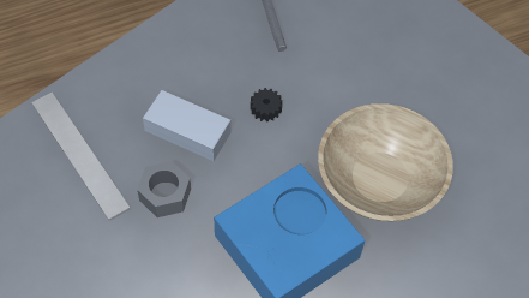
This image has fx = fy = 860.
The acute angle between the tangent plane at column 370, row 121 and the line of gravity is 41 degrees.
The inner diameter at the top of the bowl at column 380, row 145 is 103 millimeters.
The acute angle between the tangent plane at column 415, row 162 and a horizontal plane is 37 degrees.
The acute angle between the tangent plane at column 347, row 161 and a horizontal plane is 37 degrees.
